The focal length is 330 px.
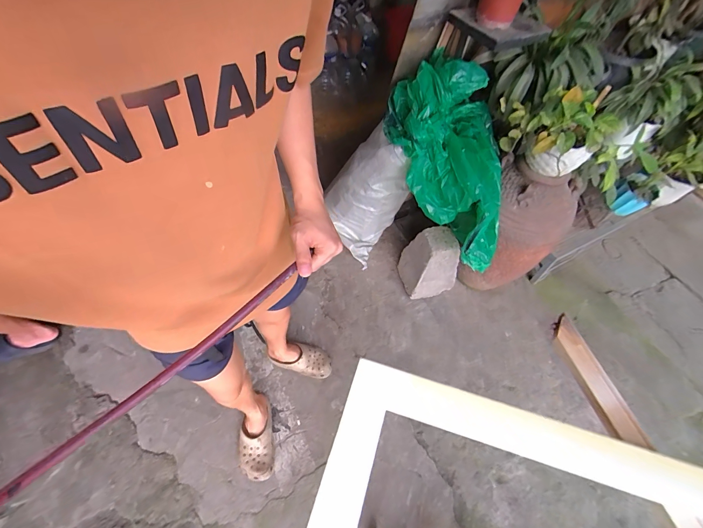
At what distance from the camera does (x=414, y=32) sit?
1.093m

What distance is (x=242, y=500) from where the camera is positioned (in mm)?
1044

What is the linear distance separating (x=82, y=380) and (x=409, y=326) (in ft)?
4.139

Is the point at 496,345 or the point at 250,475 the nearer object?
the point at 250,475

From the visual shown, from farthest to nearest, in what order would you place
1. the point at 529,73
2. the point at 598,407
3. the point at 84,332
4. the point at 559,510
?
the point at 84,332
the point at 559,510
the point at 529,73
the point at 598,407

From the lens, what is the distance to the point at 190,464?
1.090 metres

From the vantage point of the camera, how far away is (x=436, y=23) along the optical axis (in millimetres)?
1094

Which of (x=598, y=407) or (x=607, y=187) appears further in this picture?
(x=607, y=187)

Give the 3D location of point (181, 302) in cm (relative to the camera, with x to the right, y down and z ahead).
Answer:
(-20.9, 4.8, 40.7)

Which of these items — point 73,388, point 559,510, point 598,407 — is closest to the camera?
point 598,407

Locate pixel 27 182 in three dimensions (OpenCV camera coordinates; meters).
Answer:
(-0.197, -0.049, 0.200)

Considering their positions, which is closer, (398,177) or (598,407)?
(598,407)

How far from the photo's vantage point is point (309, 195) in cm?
50.0

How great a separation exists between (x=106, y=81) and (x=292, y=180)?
31.7 centimetres

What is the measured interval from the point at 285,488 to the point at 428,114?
1.272m

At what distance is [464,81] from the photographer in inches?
40.75

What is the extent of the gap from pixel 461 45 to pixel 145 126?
116.2cm

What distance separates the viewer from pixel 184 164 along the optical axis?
0.265 meters

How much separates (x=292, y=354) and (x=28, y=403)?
0.945 metres

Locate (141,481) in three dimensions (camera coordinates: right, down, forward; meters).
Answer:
(-0.671, 0.695, 1.053)

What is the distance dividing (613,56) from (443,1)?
2.633ft

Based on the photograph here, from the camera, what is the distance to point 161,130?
233mm

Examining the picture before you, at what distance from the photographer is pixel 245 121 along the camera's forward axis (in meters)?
0.278
